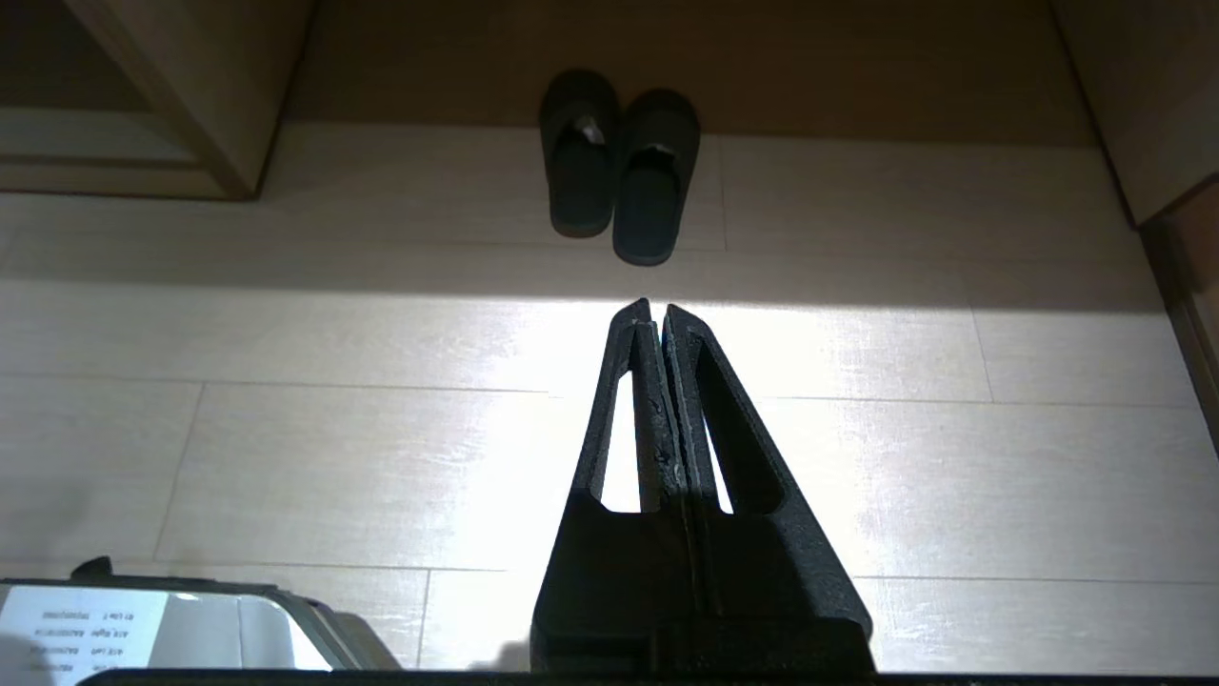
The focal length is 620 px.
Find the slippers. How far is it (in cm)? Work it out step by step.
Position in the image: (618, 162)
Edges: (542, 150), (689, 186)
Apparent size = sqrt((689 - 542)^2 + (186 - 150)^2) = 151 px
True size: about 20.2 cm
Depth = focal length * true size / apparent size = 620 * 20.2 / 151 = 82.9 cm
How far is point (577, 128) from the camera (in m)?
0.812
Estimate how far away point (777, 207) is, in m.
0.814
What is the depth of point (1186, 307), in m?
0.746
